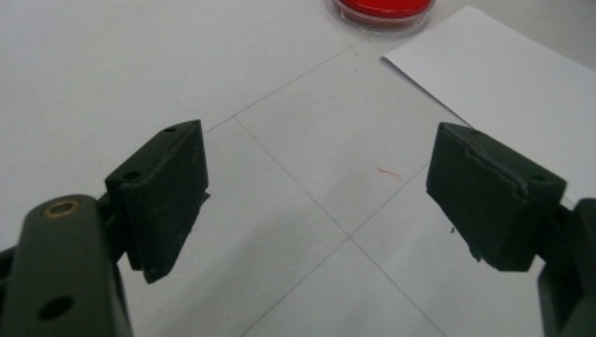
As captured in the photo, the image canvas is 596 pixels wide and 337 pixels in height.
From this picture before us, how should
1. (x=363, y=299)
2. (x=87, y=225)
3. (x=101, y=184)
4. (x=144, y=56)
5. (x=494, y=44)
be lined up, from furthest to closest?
(x=494, y=44) → (x=144, y=56) → (x=101, y=184) → (x=363, y=299) → (x=87, y=225)

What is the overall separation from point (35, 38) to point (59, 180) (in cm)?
11.7

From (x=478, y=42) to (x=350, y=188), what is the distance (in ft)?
0.510

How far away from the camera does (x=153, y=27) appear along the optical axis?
209 mm

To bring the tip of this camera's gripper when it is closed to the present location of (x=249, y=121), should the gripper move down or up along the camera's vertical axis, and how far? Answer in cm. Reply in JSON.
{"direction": "up", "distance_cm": 2.2}

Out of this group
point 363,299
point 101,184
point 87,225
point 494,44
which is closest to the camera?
point 87,225

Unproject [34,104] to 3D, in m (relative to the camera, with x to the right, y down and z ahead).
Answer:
(-0.148, -0.036, 0.170)

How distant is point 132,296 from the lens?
12.3cm

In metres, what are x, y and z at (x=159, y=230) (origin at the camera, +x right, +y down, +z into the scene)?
(-0.034, 0.015, 0.074)

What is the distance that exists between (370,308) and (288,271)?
3.7 cm

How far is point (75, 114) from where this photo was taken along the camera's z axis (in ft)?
0.552

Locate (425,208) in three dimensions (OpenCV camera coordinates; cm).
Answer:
(6.2, 2.0, 14.9)

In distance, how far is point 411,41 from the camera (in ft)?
0.693

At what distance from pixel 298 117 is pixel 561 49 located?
19.9 cm

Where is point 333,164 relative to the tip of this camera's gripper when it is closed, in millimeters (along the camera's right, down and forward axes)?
(14, 3, 52)

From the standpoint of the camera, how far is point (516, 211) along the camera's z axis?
0.222ft

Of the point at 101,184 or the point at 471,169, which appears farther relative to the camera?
the point at 101,184

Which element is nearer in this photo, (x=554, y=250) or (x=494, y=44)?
(x=554, y=250)

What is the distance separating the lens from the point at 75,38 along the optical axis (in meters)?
0.200

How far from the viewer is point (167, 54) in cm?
19.7

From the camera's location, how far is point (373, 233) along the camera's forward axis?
142mm

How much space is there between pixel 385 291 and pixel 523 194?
0.258 ft

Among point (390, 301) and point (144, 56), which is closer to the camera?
point (390, 301)

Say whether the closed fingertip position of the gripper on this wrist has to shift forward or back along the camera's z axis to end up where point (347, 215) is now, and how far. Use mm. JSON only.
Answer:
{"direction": "forward", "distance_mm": 38}

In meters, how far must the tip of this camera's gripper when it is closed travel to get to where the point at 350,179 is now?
0.054

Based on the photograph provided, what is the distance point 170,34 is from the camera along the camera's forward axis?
206mm

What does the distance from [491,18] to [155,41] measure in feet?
0.806
